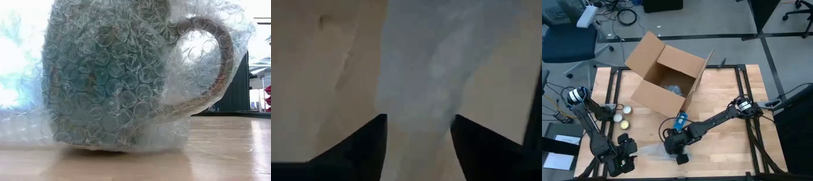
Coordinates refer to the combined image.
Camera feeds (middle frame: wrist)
**Question:** By how much should the gripper move forward to bring its tips level with the loose wrap seen at <434, 70>? In cm, please. Answer in JSON.
**Answer:** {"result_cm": 10.2}

**Question:** Should the end effector go left or right so it's aligned with the loose wrap seen at <434, 70>? Answer in JSON.
**Answer:** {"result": "right"}

**Question:** Up or down, and how much, to bring the fingers in line with the loose wrap seen at <434, 70> in the wrist camera picture? In cm, please. Answer in JSON. Positive means up.
**Answer:** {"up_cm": 0.5}

